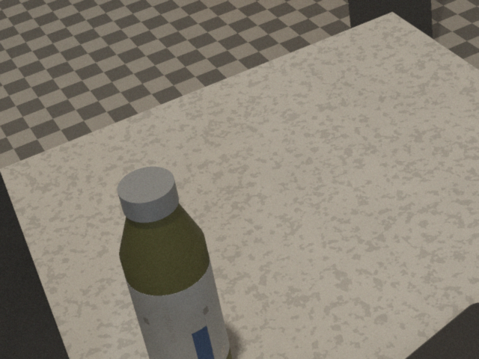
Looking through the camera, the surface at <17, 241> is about fifty centimetres away.
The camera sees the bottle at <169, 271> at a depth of fifty-four centimetres.
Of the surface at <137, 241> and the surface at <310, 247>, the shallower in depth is the surface at <137, 241>.
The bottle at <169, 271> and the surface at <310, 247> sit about seventeen centimetres from each other.
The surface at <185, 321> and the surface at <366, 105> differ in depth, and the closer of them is the surface at <185, 321>.
